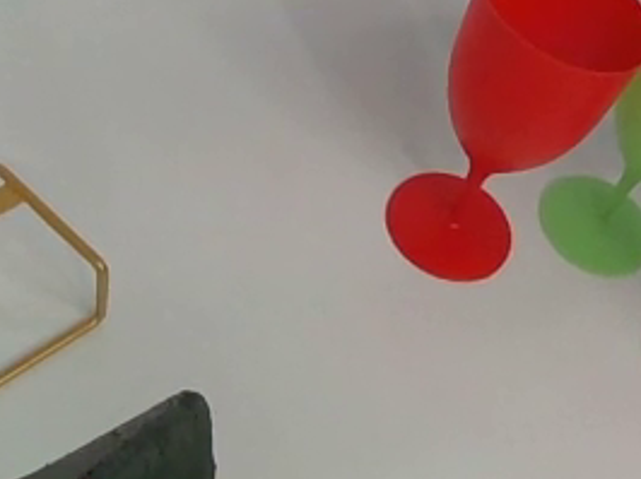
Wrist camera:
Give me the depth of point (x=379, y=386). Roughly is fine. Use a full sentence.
The distance between the camera and point (x=379, y=386) comes out to 18 inches.
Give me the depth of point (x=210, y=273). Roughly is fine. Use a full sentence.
The distance between the camera and point (x=210, y=273) comes out to 19 inches.
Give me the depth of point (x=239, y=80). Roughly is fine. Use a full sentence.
The distance between the camera and point (x=239, y=80) comes out to 22 inches.
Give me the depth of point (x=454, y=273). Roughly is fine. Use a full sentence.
The distance between the camera and point (x=454, y=273) comes out to 20 inches.
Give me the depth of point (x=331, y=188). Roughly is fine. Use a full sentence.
The distance between the camera and point (x=331, y=188) comes out to 21 inches.
